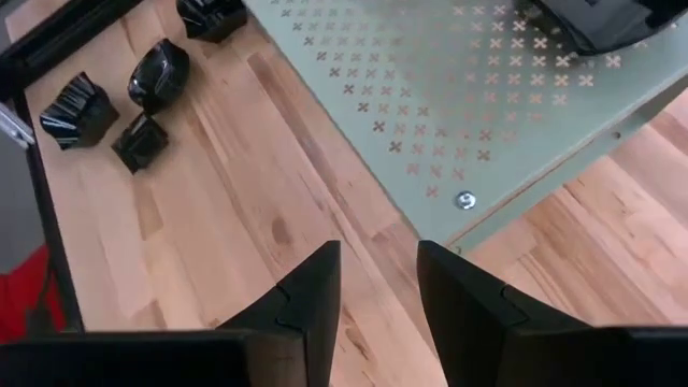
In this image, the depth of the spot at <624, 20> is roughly 14.5cm.
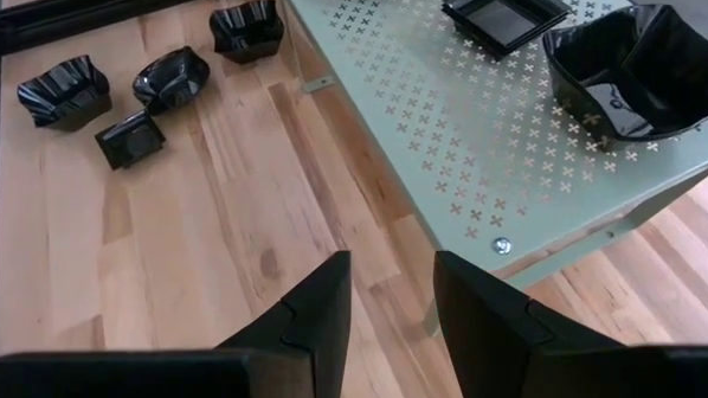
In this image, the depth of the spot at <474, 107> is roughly 24.6cm.
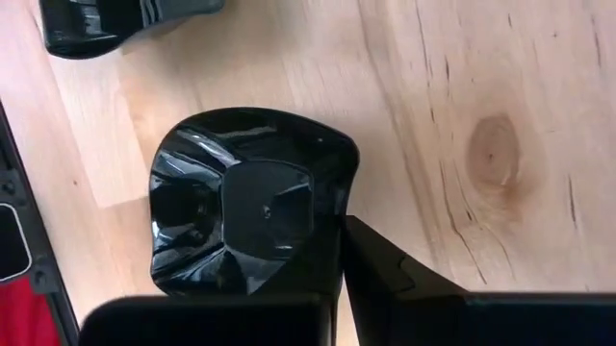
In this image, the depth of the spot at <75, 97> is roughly 16.7cm.
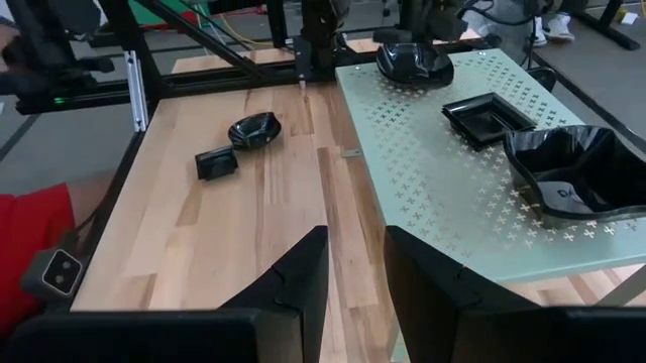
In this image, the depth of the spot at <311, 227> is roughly 44.5cm.
